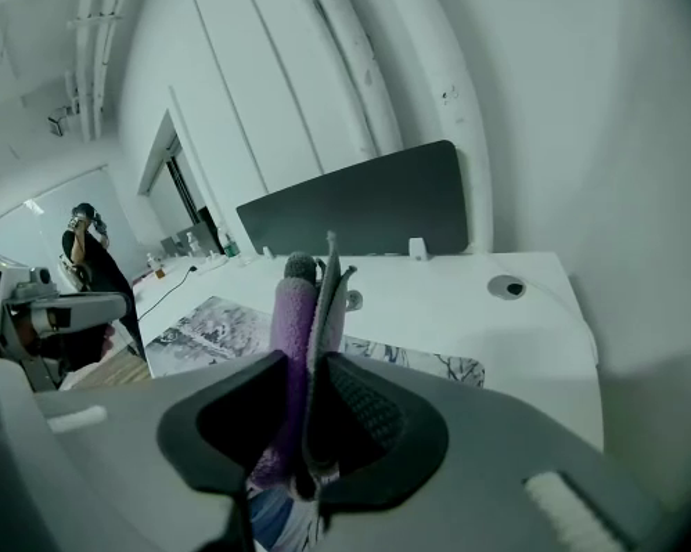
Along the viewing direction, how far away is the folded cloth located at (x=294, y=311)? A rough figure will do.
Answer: ~0.11 m.
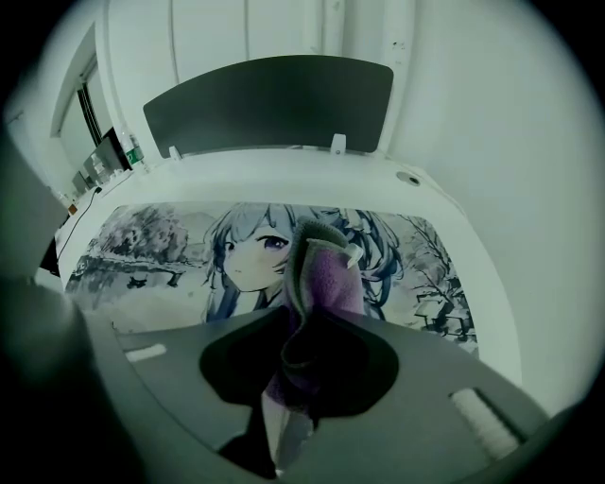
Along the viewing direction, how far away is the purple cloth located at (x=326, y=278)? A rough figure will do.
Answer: ~0.11 m.
